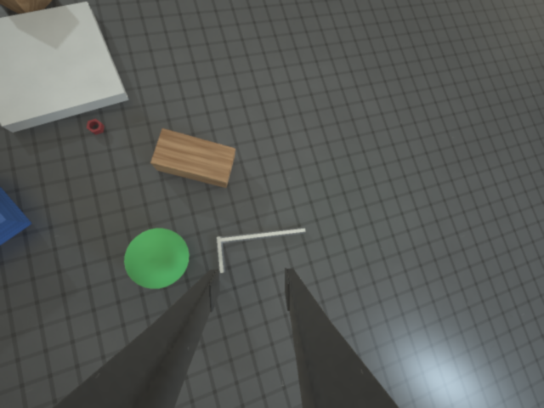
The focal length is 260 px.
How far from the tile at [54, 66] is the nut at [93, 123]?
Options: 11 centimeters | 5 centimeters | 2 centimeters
5 centimeters
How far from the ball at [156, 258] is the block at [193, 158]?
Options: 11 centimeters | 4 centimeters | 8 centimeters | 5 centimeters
8 centimeters
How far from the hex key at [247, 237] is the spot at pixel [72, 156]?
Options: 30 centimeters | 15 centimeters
15 centimeters
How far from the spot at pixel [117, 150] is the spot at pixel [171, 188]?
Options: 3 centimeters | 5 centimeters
5 centimeters
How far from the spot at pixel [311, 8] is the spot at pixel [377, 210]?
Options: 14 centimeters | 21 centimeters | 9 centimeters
21 centimeters
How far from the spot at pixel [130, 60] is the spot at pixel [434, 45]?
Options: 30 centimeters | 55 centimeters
30 centimeters
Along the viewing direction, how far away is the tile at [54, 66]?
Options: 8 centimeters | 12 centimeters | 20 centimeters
20 centimeters
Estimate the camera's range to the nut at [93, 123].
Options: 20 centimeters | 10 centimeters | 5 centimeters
20 centimeters
